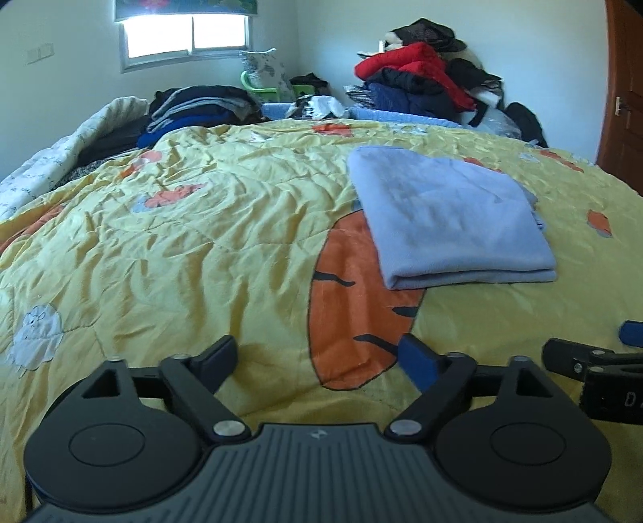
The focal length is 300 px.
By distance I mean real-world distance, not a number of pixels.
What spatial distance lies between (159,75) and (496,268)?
2.257 metres

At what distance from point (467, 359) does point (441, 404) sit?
34 millimetres

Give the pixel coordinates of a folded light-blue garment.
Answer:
(450,217)

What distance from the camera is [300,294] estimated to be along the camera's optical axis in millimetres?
190

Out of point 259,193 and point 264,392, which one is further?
point 259,193

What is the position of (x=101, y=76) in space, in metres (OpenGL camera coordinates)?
(-1.369, 1.202, -1.234)

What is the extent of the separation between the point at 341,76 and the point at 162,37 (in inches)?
60.02

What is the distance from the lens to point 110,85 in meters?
1.314

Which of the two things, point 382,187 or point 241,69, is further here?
point 241,69

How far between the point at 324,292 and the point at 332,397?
0.074m

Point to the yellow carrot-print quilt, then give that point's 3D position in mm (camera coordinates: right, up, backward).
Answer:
(200,241), at (-100, 22, -244)

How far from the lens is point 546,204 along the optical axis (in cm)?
31.1

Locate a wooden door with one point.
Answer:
[623,101]

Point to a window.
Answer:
(184, 36)

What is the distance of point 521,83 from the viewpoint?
1.411 m

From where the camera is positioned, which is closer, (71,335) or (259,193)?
(71,335)

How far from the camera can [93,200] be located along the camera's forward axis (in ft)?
1.088

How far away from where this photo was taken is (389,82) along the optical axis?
1.392 m

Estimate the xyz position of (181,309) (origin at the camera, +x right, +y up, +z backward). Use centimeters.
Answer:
(-8.8, -2.7, -17.9)

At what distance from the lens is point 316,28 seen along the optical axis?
6.938 ft

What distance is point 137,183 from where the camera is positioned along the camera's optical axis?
365mm
